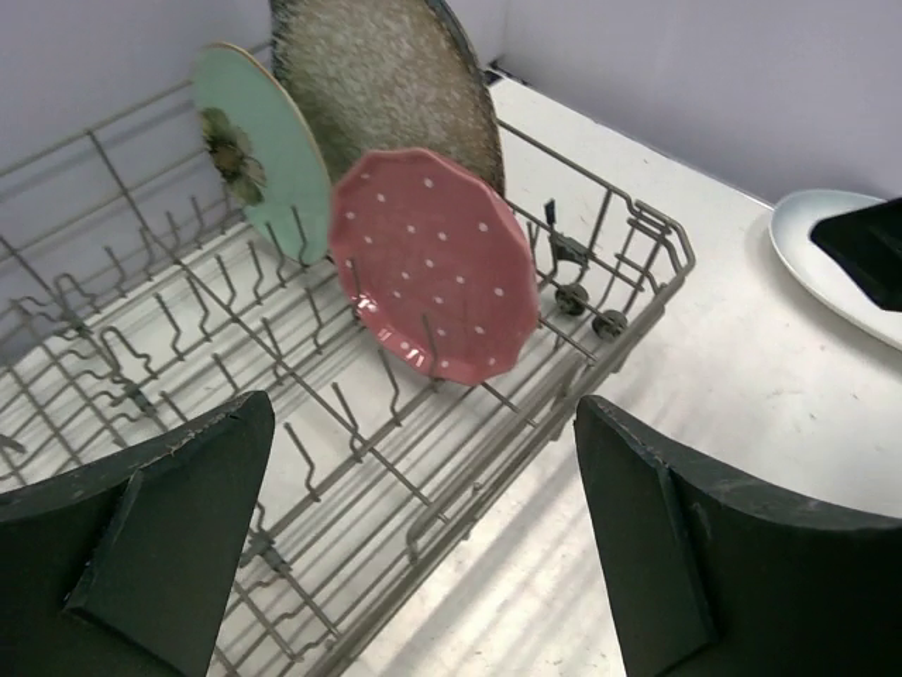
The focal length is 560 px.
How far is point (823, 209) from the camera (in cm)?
61.2
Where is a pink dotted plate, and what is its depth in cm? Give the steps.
Pixel: (430, 250)
Edges: (343, 180), (522, 345)
Apparent size = sqrt((522 - 343)^2 + (345 - 180)^2) = 243 px
Actual size ≈ 18.7 cm
Depth = focal length * actual size / apparent size = 560 * 18.7 / 243 = 43.1 cm
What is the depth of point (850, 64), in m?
0.56
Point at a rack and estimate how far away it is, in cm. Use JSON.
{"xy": [392, 459], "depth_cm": 47.6}
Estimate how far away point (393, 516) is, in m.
0.45
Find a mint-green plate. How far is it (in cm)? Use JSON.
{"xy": [261, 147], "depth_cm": 50.1}
